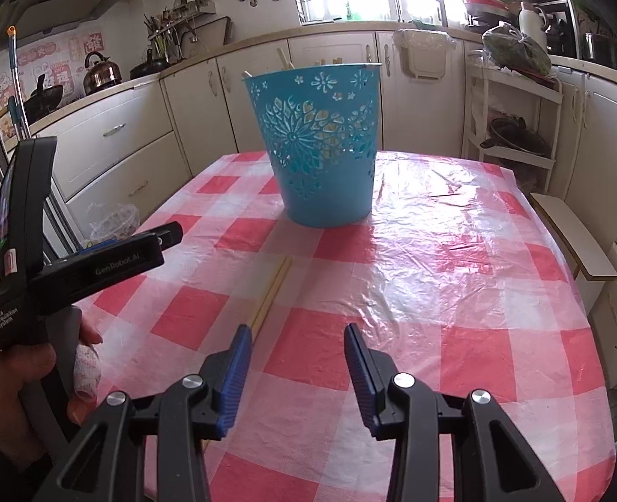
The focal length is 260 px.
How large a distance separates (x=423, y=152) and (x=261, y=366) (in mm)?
1170

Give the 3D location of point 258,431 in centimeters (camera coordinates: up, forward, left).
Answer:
(-10.0, 12.0, 2.7)

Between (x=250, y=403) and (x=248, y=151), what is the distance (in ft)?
4.365

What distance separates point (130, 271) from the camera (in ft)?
0.396

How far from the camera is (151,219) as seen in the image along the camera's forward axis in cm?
32.7

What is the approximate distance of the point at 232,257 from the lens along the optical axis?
9.80 inches

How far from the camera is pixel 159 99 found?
1093 millimetres

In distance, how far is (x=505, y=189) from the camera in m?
0.294

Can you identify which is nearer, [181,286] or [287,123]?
[287,123]

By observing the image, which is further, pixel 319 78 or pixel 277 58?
pixel 277 58

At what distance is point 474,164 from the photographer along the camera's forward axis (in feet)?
1.160

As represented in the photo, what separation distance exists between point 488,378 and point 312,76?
0.775 ft

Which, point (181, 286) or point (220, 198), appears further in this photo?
point (220, 198)

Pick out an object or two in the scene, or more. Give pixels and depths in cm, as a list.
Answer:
- red-and-white tablecloth [449, 254]: 21.5 cm
- blue cut-out basket [320, 147]: 20.7 cm

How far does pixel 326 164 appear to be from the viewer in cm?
21.8

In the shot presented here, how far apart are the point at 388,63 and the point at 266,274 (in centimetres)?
105.7

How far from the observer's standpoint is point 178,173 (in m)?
1.360

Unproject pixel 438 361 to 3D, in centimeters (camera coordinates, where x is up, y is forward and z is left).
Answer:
(-6.7, 14.0, -8.2)
